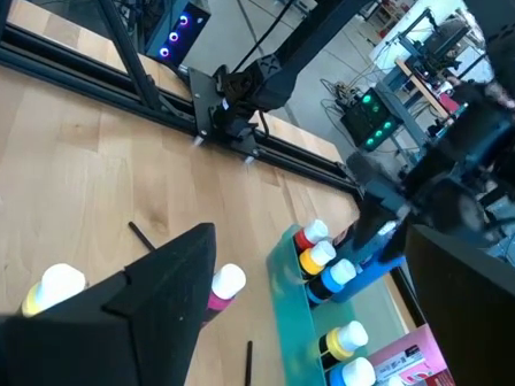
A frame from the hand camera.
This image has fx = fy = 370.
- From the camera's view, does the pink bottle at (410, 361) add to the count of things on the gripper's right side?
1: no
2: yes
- 2
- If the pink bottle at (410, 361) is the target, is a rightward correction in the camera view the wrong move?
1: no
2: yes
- 1
